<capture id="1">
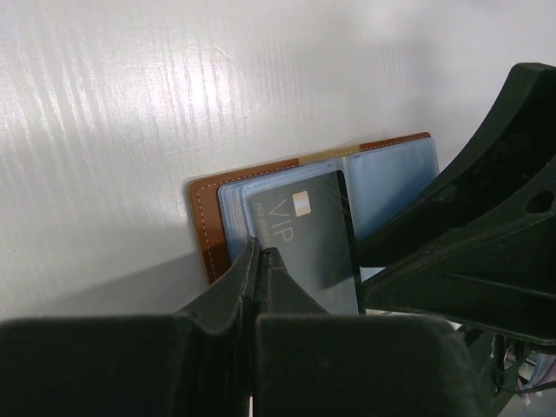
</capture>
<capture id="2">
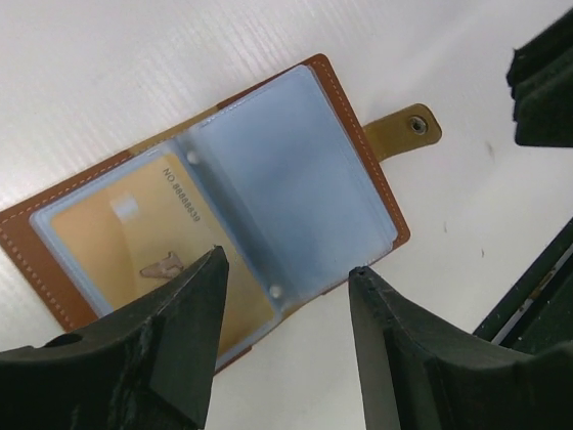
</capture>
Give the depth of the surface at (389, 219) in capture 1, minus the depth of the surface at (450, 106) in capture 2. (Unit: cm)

-6.0 cm.

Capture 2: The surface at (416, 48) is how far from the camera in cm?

22.9 cm.

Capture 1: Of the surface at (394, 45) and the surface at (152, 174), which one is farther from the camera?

The surface at (394, 45).

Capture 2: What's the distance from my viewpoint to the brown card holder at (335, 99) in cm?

19.5 cm.

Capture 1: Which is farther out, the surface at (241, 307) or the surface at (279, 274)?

The surface at (279, 274).

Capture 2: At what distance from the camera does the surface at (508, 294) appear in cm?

26.2 cm.

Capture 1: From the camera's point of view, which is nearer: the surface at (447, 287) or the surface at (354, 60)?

The surface at (447, 287).

